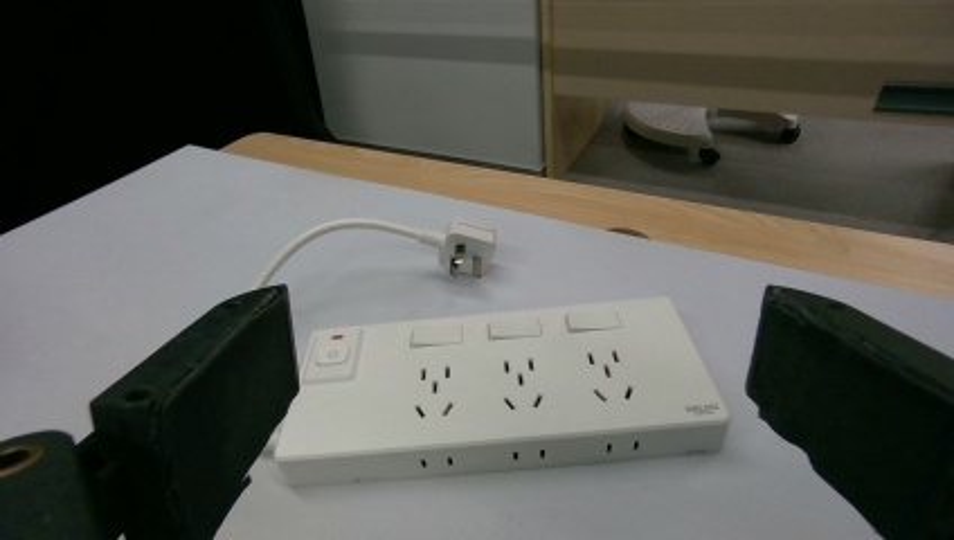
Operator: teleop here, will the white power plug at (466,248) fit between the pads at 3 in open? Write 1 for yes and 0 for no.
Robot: 1
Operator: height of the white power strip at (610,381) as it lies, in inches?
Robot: It stands 1.0 in high.
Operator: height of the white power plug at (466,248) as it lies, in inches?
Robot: Its top is 1.6 in up.
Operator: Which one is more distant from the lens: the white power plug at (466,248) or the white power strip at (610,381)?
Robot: The white power plug lies farther out.
